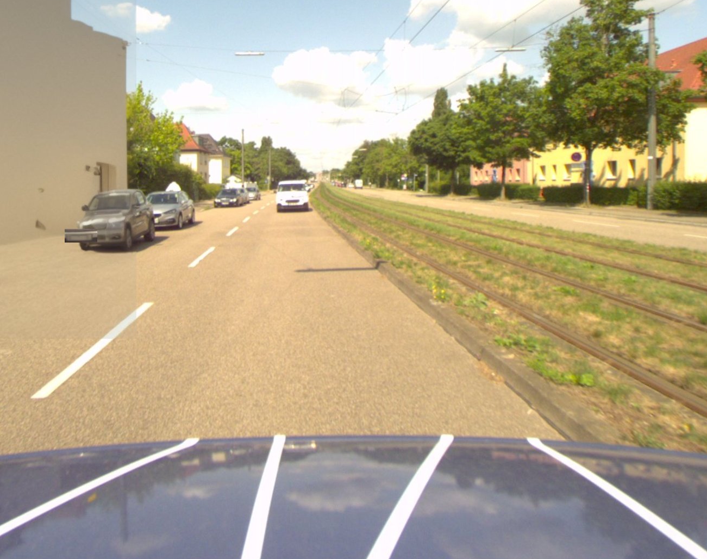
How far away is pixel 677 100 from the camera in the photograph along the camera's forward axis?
2876cm

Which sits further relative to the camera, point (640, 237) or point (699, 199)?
point (699, 199)

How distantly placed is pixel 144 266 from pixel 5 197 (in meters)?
15.5

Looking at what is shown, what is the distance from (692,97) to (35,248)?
32.7 meters

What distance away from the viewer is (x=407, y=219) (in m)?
22.2

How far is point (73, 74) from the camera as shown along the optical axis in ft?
120

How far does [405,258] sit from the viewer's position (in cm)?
1147

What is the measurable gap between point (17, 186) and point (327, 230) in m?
15.8

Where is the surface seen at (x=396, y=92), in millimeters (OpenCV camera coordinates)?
(2330, -10570, 27347)

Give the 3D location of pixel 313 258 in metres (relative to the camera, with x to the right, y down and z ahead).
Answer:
(-1.00, -0.52, 11.50)

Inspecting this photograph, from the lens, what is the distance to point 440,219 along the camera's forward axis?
74.1 ft

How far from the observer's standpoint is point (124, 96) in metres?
25.5

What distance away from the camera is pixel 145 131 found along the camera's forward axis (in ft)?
99.5

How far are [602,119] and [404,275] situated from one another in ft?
94.4

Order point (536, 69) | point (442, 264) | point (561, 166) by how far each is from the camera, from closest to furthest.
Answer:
point (442, 264), point (536, 69), point (561, 166)

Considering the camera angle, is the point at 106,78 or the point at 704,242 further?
the point at 106,78

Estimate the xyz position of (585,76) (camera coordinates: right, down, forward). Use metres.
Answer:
(12.72, -11.43, 28.35)

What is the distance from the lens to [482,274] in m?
9.49

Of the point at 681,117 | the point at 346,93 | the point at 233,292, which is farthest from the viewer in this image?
the point at 681,117

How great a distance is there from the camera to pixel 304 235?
1638 centimetres

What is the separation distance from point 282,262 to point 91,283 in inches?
152

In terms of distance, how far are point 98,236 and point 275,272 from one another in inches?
183
